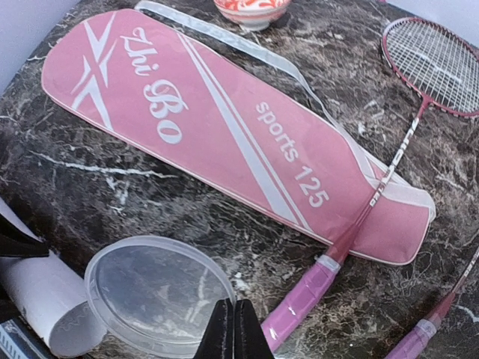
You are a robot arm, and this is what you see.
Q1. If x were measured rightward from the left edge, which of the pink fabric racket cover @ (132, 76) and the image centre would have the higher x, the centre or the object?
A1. the centre

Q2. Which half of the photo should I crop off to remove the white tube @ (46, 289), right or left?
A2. left

